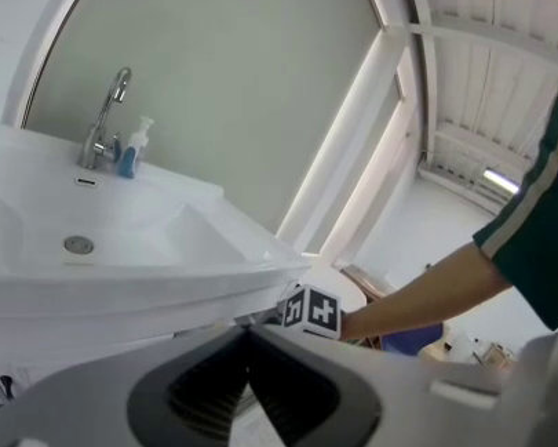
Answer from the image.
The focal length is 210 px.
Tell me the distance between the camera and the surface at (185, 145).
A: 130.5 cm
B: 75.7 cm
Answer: B: 75.7 cm
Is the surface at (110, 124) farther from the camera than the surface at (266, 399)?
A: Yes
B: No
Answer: A: Yes
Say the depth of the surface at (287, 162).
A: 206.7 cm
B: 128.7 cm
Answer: B: 128.7 cm
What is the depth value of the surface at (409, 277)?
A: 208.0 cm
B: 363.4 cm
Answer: B: 363.4 cm
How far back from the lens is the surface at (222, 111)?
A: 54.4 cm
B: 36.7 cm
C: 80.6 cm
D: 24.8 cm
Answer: C: 80.6 cm
